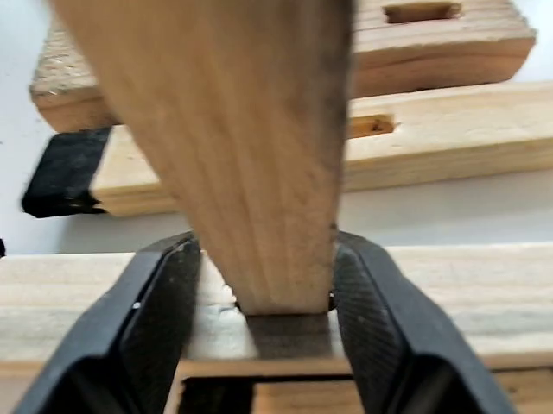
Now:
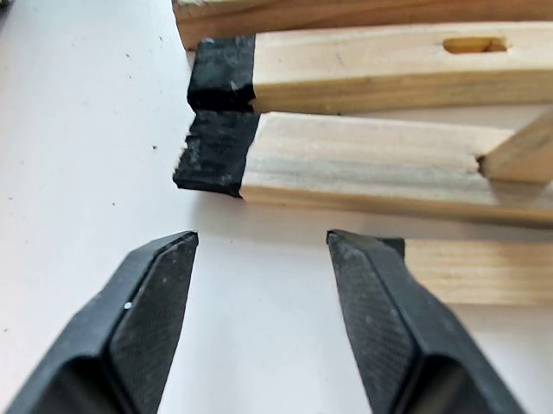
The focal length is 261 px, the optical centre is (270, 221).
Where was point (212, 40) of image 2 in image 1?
[64, 136]
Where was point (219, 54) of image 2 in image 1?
[67, 152]
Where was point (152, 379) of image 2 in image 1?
on the gripper
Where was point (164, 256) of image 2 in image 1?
on the gripper
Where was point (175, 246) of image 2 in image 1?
on the gripper
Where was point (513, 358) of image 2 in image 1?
out of view
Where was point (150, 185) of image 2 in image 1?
out of view
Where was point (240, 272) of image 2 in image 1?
out of view
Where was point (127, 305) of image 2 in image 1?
on the gripper
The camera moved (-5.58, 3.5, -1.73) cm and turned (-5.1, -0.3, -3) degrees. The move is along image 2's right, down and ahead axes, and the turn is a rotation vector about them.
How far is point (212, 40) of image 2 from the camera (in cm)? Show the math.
Same point in image 1: (64, 136)
Lens distortion: small
Without the rotation = (64, 136) rotated by (5.1, 0.3, 3) degrees = (64, 99)
Shift in x = 64 - 212 = -148 px
Pixels from centre = 64 - 270 = -206 px
Depth = (focal length × move right - pixels from centre × move ahead) / shift = (261 × (-5.58) - (-206) × (-1.73)) / (-148) = (-1456.38 - 356.38) / (-148) = -1812.76 / (-148) = 12.2 cm
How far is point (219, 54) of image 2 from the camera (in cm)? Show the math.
Same point in image 1: (67, 152)
Lens distortion: small
Without the rotation = (67, 152) rotated by (5.1, 0.3, 3) degrees = (68, 116)
Shift in x = 68 - 219 = -151 px
Pixels from centre = 68 - 270 = -202 px
Depth = (focal length × move right - pixels from centre × move ahead) / shift = (261 × (-5.58) - (-202) × (-1.73)) / (-151) = (-1456.38 - 349.46) / (-151) = -1805.84 / (-151) = 12.0 cm
